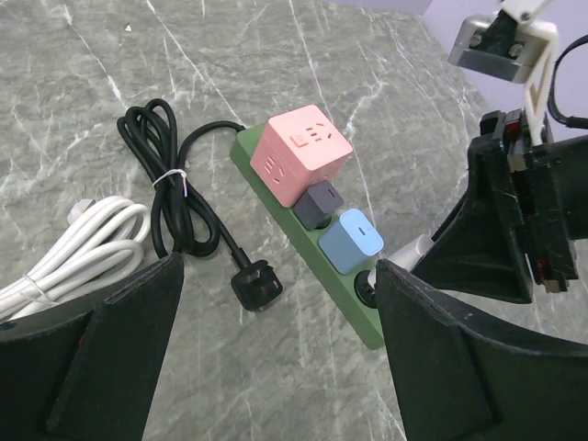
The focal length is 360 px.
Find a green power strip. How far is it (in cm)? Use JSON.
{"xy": [364, 319], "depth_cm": 32.0}
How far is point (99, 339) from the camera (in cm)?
8.6
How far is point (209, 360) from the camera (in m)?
0.277
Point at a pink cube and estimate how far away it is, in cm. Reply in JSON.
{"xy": [300, 152], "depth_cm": 29.5}
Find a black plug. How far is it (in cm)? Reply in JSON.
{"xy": [255, 285], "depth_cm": 29.8}
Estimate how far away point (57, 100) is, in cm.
33.4
